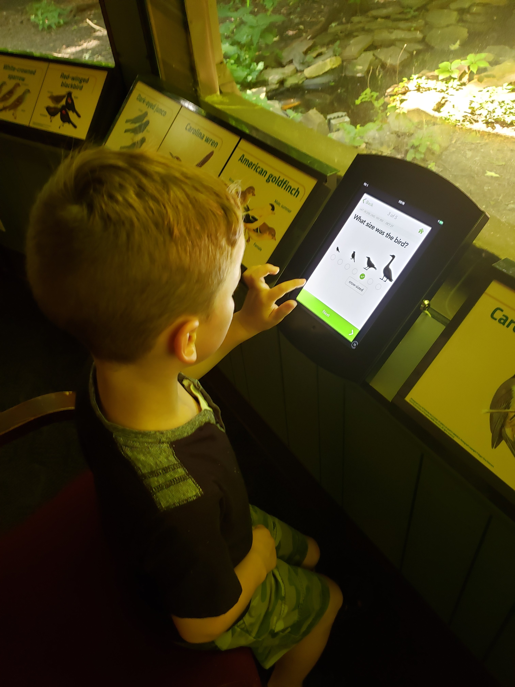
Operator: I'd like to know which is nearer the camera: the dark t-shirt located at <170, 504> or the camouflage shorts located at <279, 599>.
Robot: The dark t-shirt.
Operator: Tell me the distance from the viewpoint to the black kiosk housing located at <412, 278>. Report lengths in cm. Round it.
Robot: 58cm.
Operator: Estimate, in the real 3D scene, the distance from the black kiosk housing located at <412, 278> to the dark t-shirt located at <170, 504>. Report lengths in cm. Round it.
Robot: 33cm.
